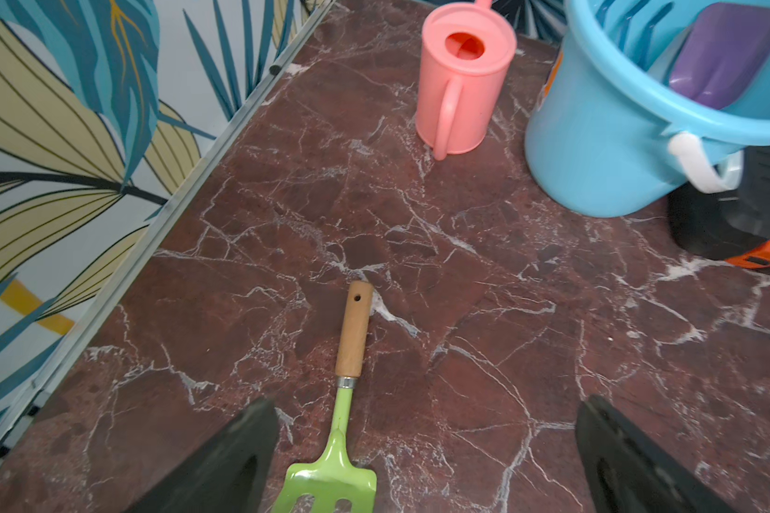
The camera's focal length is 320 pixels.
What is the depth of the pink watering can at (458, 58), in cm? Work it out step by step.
True span: about 8.7 cm
Edge pixels: (421, 56), (509, 63)
Span in the image = sqrt((509 - 421)^2 + (63 - 56)^2) = 88 px
Depth = focal length * true span / span in the image = 320 * 8.7 / 88 = 31.6 cm
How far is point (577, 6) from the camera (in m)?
0.233
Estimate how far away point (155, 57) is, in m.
0.331
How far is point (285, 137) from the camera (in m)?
0.414
